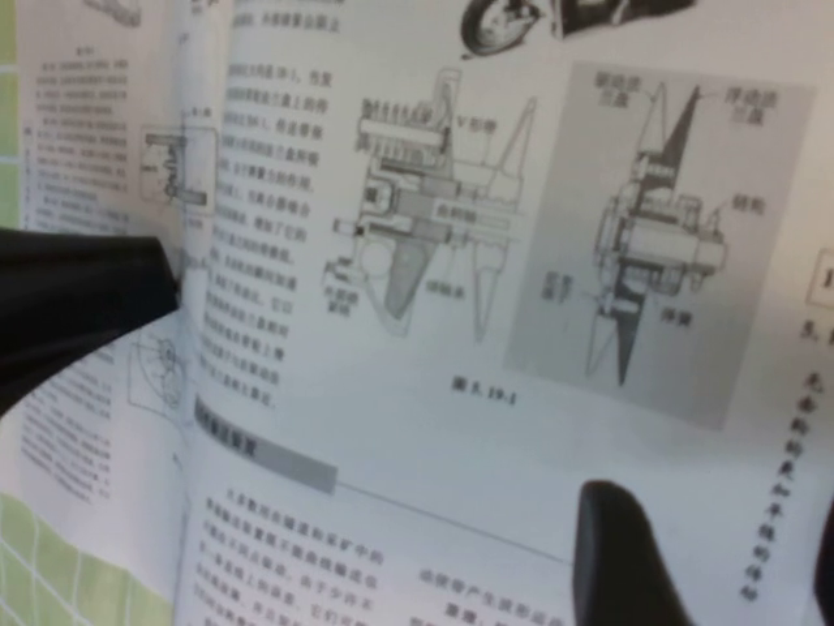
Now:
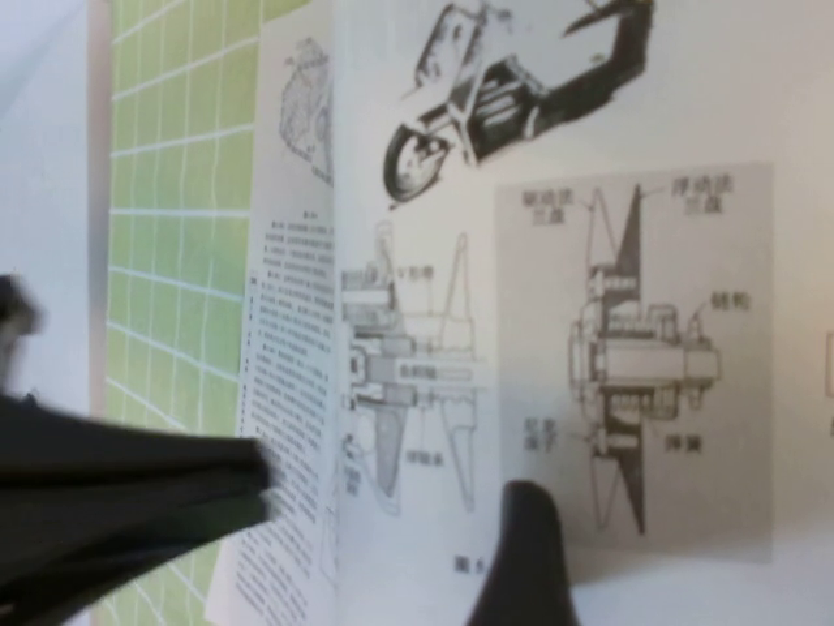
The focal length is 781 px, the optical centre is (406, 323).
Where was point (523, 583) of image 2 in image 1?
on the gripper
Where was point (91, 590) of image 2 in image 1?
out of view
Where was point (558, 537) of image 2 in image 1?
on the gripper
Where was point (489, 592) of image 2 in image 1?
on the gripper
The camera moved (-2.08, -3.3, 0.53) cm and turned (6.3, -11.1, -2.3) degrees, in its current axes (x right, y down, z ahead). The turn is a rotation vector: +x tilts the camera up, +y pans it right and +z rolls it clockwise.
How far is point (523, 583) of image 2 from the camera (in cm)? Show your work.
Match in image 1: it moves with the camera, so can't triangulate
Depth by eye ~ 8.8 cm
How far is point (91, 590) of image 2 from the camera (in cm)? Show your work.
Match in image 1: out of view, so can't triangulate
Depth by eye ~ 17.3 cm
